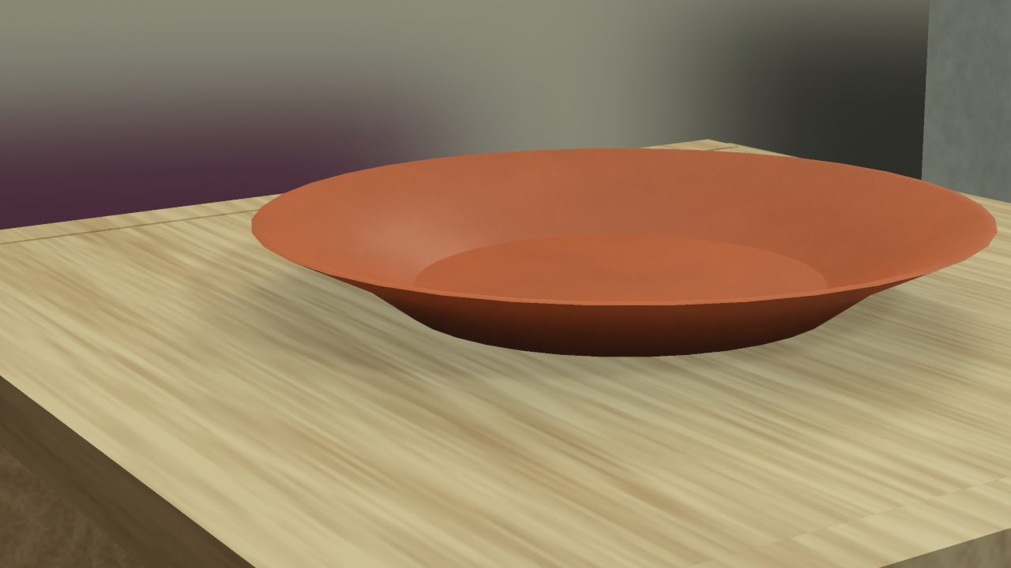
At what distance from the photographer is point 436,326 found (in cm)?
42.3

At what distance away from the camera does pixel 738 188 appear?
1.698 feet

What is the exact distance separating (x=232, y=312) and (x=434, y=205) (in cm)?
8.0

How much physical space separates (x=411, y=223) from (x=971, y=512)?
216 millimetres

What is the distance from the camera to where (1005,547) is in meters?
0.31

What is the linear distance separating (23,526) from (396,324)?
17.0 centimetres

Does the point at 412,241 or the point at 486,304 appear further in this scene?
the point at 412,241

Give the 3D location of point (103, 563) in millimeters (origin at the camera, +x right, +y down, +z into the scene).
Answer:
(-122, 85, 561)

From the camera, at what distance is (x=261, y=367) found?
1.324 ft

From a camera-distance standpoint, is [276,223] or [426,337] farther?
[276,223]

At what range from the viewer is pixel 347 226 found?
0.48 metres

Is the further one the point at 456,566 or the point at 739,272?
the point at 739,272

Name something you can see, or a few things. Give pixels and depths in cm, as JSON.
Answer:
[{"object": "plate", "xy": [623, 244], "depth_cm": 49.7}]

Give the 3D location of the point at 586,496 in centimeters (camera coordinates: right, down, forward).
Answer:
(1.4, 3.7, 32.5)

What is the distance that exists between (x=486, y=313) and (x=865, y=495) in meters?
0.10

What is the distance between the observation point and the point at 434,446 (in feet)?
1.15

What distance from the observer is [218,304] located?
456mm

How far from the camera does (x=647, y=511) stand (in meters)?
0.32
